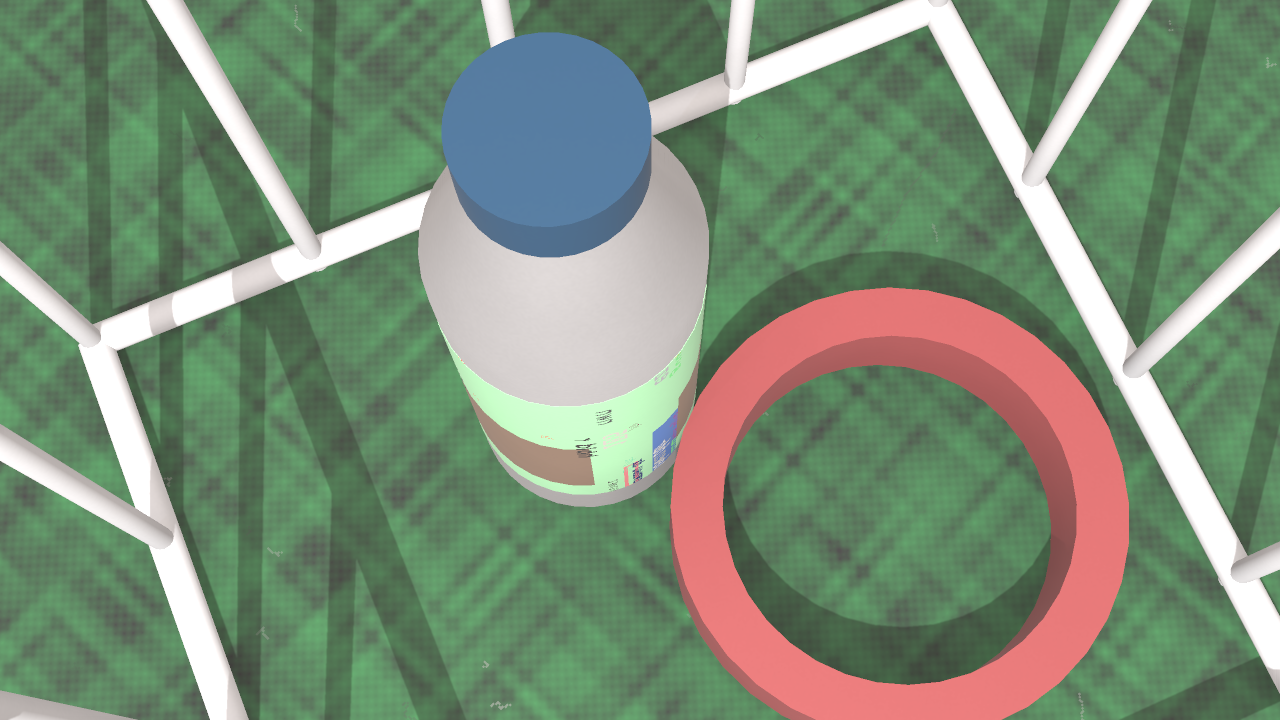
The depth of the surface at (1182, 714) is 36.9 cm.
The estimated depth of the bottle at pixel (567, 268) from the camera is 25.3 cm.
The surface at (536, 415) appears at a camera distance of 30.1 cm.
